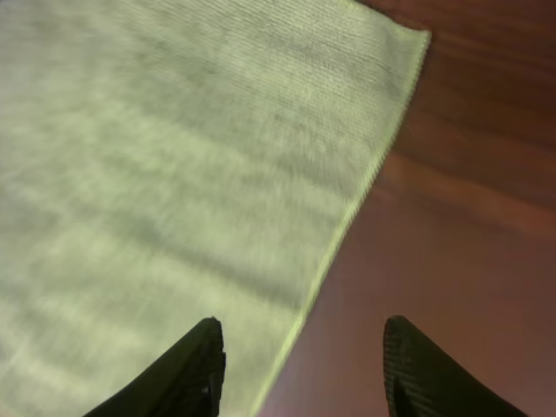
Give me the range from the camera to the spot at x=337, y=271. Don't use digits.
Eight inches
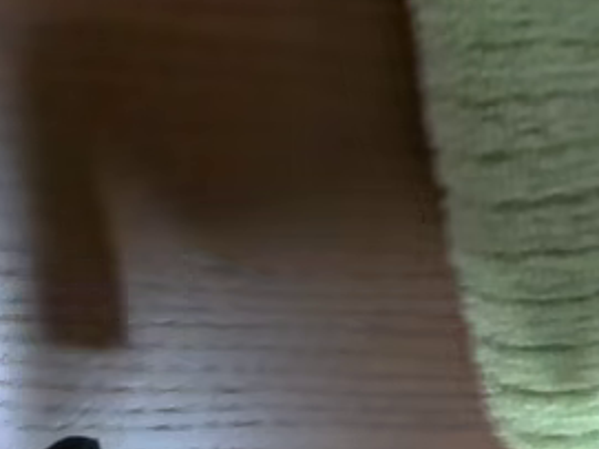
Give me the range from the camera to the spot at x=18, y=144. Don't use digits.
Four inches
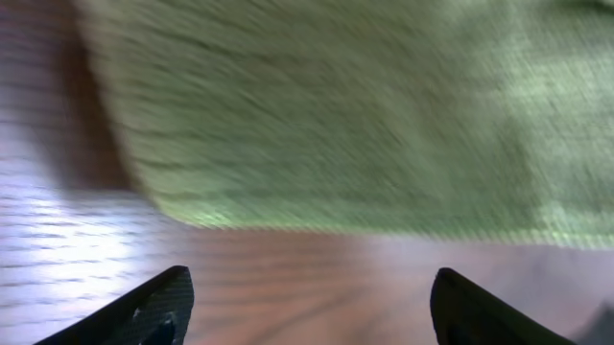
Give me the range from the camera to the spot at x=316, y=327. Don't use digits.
Seven inches
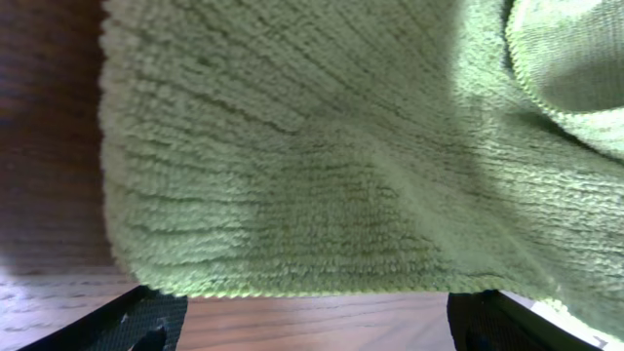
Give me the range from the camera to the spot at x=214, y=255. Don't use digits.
Three inches
